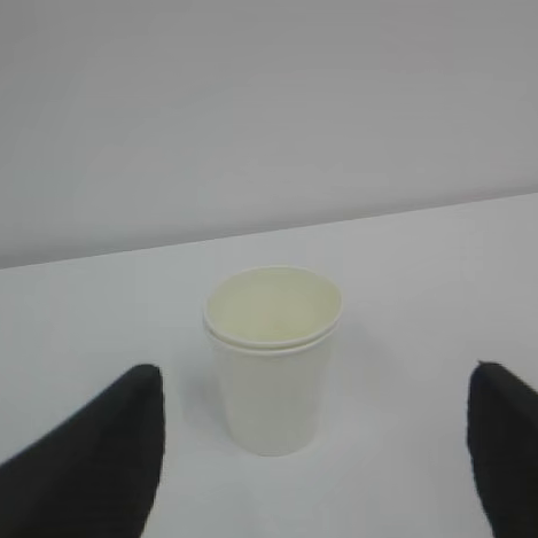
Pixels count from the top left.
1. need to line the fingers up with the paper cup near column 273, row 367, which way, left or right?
Left.
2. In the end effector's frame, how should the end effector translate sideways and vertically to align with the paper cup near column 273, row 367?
1 inch left, 3 inches down.
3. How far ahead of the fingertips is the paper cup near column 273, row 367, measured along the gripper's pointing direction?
5 inches.
